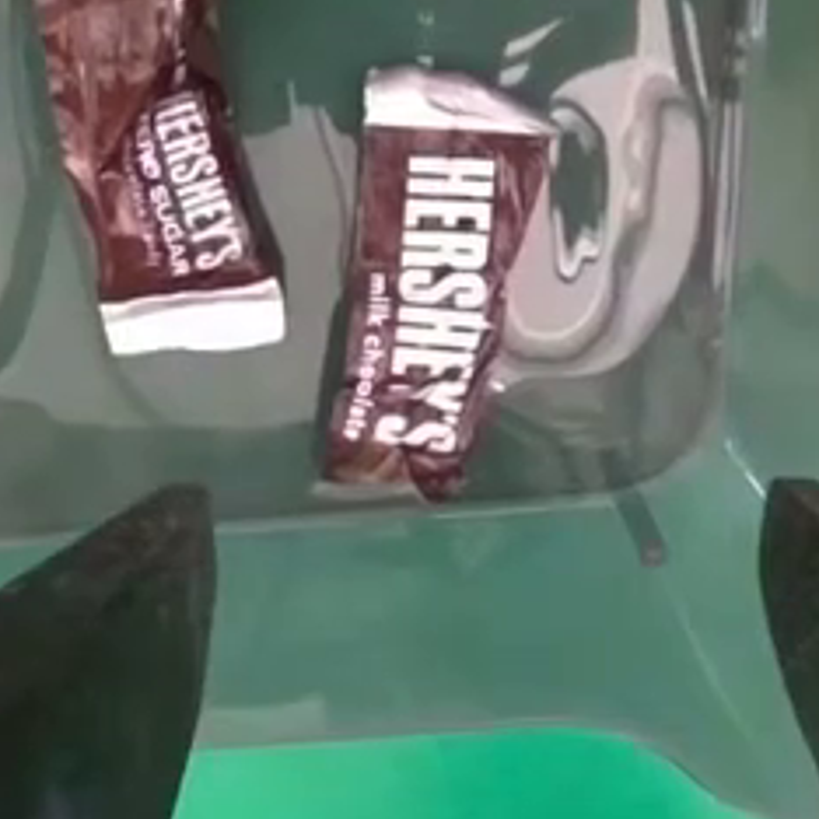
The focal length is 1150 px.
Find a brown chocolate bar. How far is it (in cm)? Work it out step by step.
Position in the image: (456, 152)
Edges: (416, 490), (465, 80)
Span in the image = √((465 − 416)² + (490 − 80)²) = 413 px
Physical span ≈ 7.0 cm
Depth = focal length × physical span ÷ span in the image = 1150 × 7.0 ÷ 413 = 19.5 cm
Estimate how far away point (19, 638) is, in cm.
7.3
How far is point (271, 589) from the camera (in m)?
0.216
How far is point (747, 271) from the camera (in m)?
0.206
